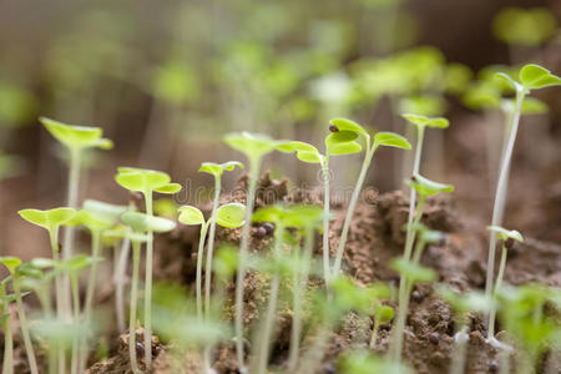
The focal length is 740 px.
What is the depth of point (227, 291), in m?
0.15
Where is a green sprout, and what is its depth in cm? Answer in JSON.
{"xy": [147, 190], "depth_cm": 14.2}
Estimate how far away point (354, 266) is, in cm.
16.3
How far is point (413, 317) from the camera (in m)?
0.15
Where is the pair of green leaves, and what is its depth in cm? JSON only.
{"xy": [76, 135], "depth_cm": 15.0}
